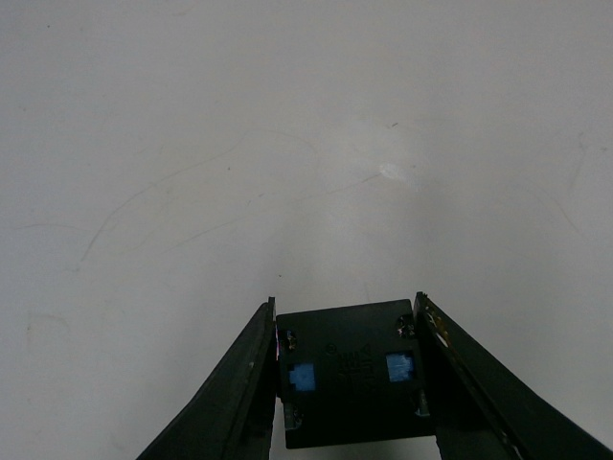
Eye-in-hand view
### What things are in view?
Gripper fingers, a black square object with blue patches, a scuffed pale surface

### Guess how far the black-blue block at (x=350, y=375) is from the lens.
approximately 9 centimeters

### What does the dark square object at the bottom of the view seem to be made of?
It seems to be made of plastic.

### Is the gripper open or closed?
The gripper's fingers are apart, with a dark square object between them.

